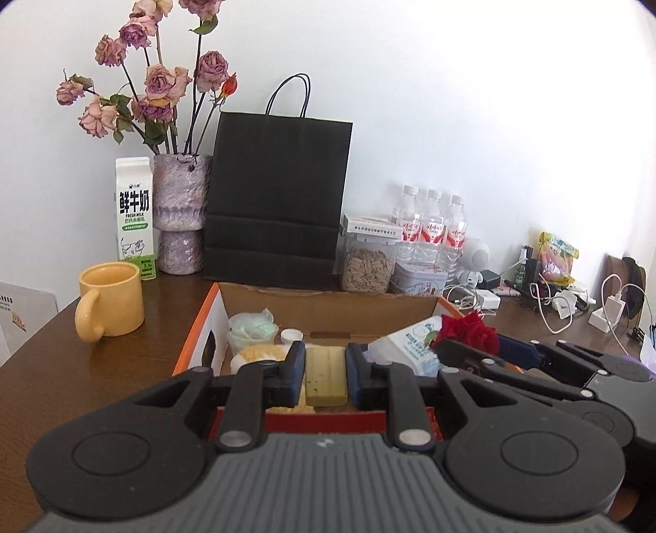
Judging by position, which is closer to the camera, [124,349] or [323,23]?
[124,349]

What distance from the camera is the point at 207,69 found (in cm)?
38.2

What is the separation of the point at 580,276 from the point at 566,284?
175 millimetres

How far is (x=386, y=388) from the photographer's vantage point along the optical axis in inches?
3.68

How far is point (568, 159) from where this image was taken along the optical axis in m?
0.68

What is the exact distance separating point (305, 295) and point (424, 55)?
635 millimetres

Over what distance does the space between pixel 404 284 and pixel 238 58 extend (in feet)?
2.03

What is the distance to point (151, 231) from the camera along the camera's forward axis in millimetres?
506

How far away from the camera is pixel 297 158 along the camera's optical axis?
53.0 centimetres

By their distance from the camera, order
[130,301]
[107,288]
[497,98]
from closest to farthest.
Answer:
[107,288] → [130,301] → [497,98]

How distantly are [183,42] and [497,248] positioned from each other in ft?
3.16

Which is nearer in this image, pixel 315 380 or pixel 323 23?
pixel 315 380

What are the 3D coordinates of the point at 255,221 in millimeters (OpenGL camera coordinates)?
(-132, 98, -558)

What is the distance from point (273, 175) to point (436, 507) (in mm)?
557

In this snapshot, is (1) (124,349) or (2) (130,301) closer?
(1) (124,349)

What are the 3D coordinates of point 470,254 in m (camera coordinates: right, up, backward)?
(0.348, 0.046, -0.682)

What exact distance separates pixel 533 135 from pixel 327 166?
2.047 feet

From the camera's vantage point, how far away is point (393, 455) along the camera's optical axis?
0.05 meters

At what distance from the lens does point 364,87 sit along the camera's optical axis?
59.0 centimetres

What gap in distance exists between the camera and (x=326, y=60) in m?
0.56

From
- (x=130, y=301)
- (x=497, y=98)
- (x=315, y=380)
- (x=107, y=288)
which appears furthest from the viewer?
(x=497, y=98)

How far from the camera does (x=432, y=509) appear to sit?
38mm

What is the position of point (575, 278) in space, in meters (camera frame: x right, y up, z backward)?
(0.863, -0.016, -0.800)
